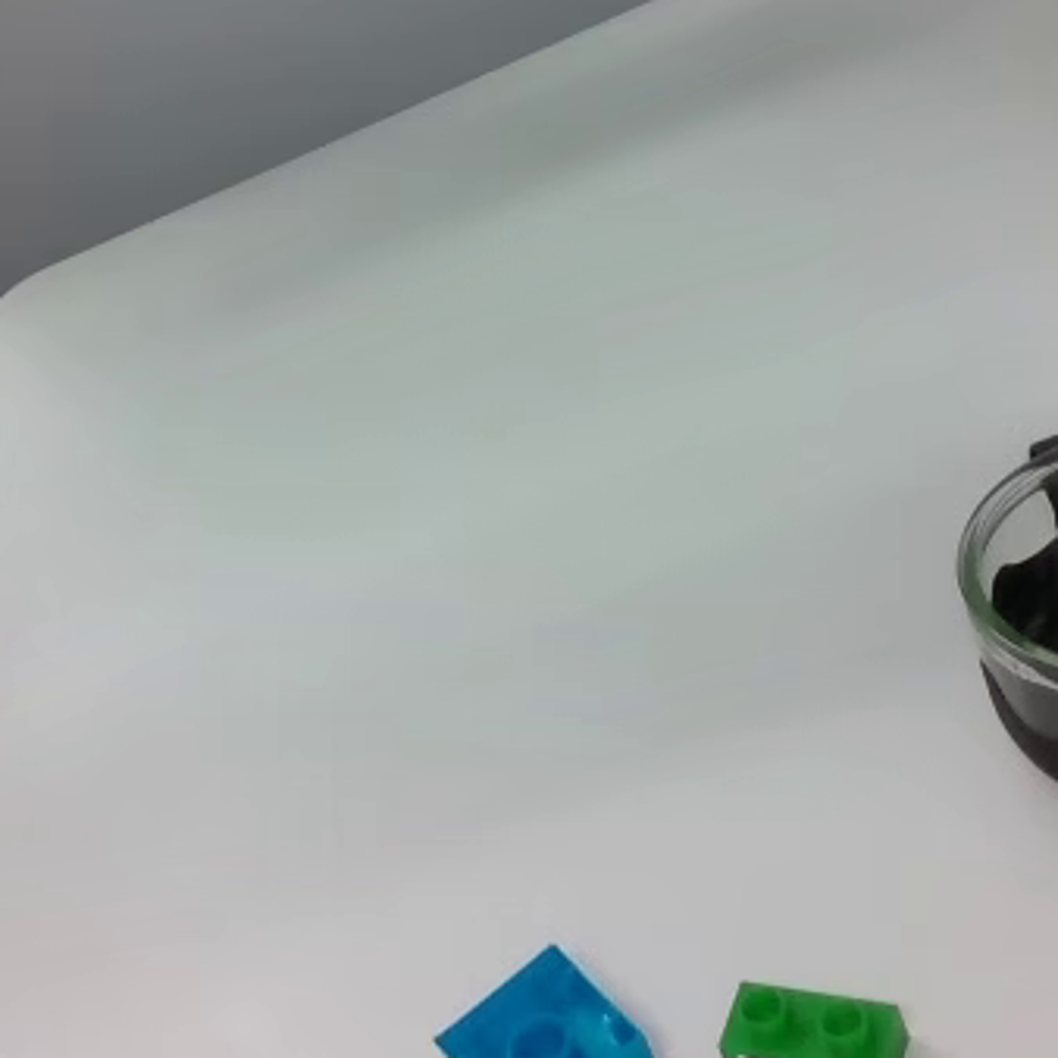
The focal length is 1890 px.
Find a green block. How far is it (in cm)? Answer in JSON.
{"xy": [834, 1037], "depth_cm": 34.6}
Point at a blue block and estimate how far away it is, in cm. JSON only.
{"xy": [549, 1053], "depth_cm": 36.8}
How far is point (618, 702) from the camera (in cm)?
44.8
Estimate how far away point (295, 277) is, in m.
0.686
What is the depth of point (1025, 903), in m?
0.363
